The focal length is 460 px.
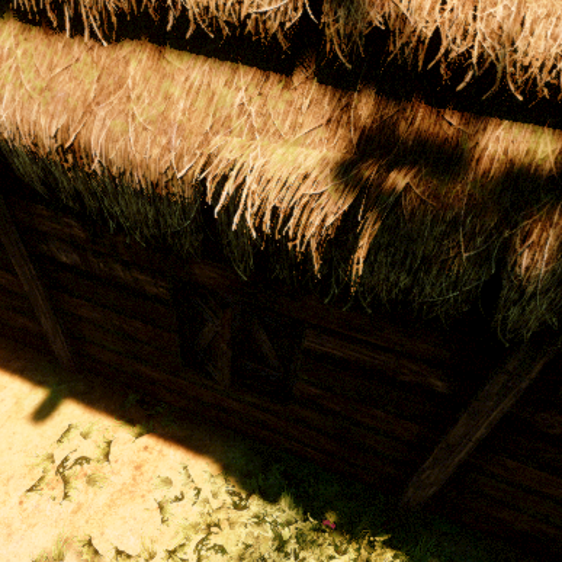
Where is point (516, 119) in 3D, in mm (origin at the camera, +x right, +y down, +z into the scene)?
(1012, -694, 2098)

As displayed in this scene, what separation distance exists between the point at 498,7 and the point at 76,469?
194 inches

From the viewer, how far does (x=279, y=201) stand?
83.5 inches

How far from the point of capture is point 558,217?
6.61ft

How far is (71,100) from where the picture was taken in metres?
2.47

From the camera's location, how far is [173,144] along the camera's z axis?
2.35m

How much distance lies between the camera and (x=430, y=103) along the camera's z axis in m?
2.17

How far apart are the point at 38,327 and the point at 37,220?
1.88m

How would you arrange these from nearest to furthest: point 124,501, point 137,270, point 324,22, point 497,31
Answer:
point 497,31 < point 324,22 < point 137,270 < point 124,501

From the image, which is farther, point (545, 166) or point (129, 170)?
point (129, 170)

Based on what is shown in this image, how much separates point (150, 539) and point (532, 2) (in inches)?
186

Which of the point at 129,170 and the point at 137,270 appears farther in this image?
the point at 137,270

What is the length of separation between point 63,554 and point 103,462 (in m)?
0.87

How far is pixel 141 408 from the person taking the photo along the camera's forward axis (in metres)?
5.12

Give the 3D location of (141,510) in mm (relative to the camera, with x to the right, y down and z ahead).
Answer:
(-1363, 2233, 4365)

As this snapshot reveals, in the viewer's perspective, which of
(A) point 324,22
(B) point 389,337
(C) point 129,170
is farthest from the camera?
(B) point 389,337

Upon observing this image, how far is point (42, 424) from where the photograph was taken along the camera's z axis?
4.88 meters

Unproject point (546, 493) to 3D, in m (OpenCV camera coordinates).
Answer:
(2.08, 1.68, 3.70)

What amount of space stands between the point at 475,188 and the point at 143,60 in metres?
1.77

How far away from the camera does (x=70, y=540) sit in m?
4.06

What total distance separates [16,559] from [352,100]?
465 cm

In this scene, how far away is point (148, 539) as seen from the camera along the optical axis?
13.8 feet

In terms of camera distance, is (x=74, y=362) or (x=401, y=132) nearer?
(x=401, y=132)
